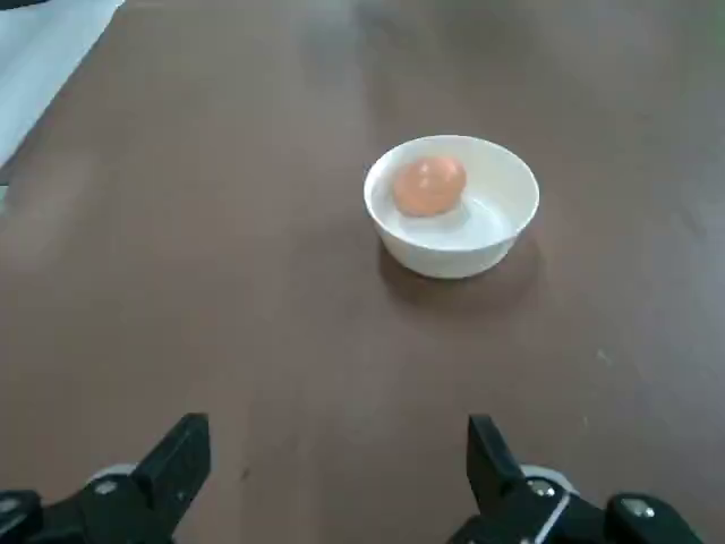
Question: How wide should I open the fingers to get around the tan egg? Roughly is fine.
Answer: 6 centimetres.

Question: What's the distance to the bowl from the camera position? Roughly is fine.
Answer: 34 centimetres.

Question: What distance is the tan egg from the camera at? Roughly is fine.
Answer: 33 centimetres.

